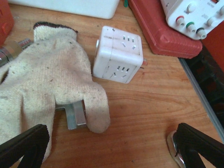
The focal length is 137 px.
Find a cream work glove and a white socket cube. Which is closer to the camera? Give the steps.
Cream work glove: pixel (42, 84), depth ≈ 12.6 cm
White socket cube: pixel (118, 54), depth ≈ 16.3 cm
Compare the depths: 12.6 < 16.3
Closer to the camera: cream work glove
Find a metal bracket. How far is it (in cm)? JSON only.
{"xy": [75, 117], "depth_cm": 14.5}
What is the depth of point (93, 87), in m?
0.149
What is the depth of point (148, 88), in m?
0.223
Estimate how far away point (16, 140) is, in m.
0.069
